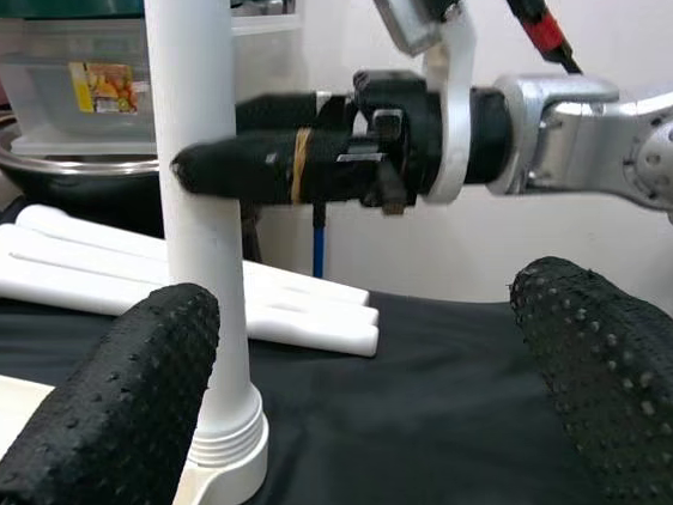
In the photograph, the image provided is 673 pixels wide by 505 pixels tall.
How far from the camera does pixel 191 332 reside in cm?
8.3

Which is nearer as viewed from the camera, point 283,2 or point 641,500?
point 641,500

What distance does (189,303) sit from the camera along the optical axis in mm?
86

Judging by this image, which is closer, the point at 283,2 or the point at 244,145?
the point at 244,145

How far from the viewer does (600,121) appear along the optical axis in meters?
0.216

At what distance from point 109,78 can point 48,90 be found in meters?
0.087

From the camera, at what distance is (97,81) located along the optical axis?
57.0 cm

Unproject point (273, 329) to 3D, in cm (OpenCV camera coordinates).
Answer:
(-5.4, 6.5, 41.4)

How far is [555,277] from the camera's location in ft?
0.297

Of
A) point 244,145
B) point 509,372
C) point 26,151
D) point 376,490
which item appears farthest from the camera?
point 26,151

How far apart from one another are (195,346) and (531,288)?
0.211 feet

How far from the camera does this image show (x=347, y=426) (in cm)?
33.4

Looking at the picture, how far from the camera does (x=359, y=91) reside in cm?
22.0

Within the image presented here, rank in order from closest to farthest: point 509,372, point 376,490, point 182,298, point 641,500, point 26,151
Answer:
1. point 641,500
2. point 182,298
3. point 376,490
4. point 509,372
5. point 26,151

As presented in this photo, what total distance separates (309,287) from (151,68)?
0.934 ft

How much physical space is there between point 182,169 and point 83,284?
0.932 feet

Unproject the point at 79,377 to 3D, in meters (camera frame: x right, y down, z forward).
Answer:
(-0.035, 0.017, 0.065)

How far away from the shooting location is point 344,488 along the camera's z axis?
28.9 centimetres

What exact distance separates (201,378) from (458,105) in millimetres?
166

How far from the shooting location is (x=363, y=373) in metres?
0.385

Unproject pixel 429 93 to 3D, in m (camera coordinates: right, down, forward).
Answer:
(0.041, -0.070, 0.214)

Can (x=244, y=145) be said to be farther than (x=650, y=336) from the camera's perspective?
Yes

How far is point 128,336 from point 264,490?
25.0cm
